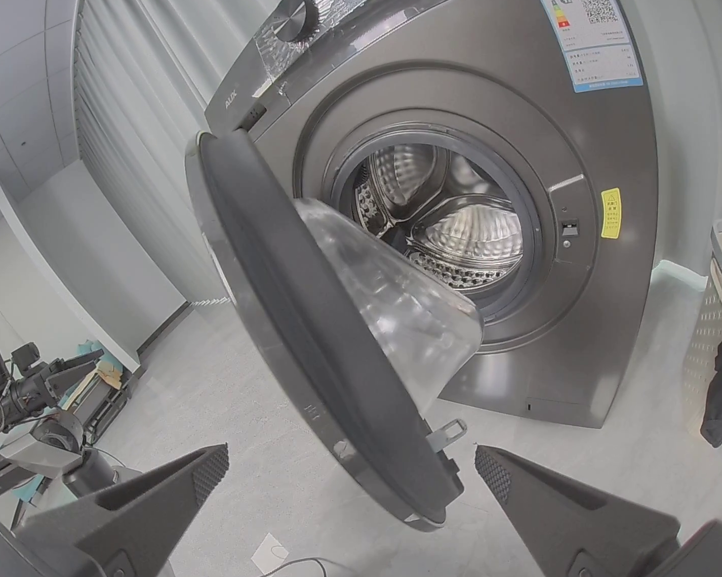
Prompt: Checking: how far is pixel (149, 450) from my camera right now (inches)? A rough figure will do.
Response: 41 in

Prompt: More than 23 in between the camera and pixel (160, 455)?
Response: yes

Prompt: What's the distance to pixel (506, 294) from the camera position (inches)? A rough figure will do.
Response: 14 in

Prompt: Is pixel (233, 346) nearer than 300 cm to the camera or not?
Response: yes

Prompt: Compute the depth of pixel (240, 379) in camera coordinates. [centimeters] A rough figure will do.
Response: 122 cm

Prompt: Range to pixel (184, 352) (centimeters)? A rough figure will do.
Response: 199 cm

